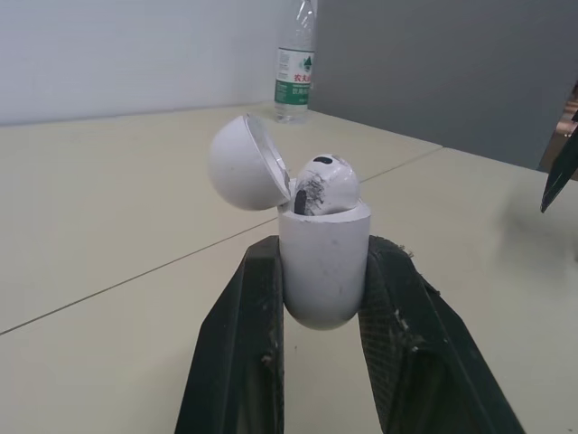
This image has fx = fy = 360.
> Estimate the distance between the camera and point (319,244). [inches]
2.8 inches.
> When you look at this photo, can you tell me which of the two, point (489,223) or point (357,306), is positioned farther away from the camera that took it?
Point (489,223).
> Give me the depth of point (284,284). [inches]
3.2 inches.
> So how much further back is point (92,325) than point (303,191), then (inches)?
4.9 inches.
> What's nearer the camera in this picture, point (77,275) or the open-lidded white earbud case at (323,290)?
The open-lidded white earbud case at (323,290).
